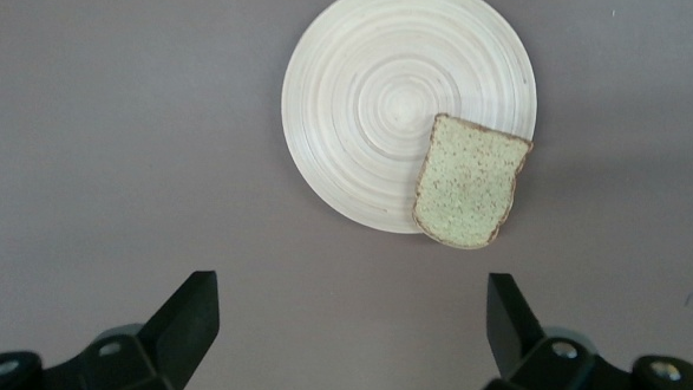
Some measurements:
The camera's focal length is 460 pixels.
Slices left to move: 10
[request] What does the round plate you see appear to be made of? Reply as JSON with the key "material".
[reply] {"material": "wood"}
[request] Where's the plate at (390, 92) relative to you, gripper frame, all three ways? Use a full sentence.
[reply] The TCP reaches the plate at (390, 92) after a tool-frame translation of 2.0 cm right, 6.9 cm up and 41.5 cm forward.
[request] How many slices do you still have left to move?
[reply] 10 slices
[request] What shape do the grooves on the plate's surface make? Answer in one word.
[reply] Circles
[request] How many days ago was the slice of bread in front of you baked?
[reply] Can't tell from the photo.
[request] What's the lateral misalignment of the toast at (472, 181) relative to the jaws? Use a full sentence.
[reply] The lateral shift required before the jaws line up with the toast at (472, 181) is 11.6 cm right.
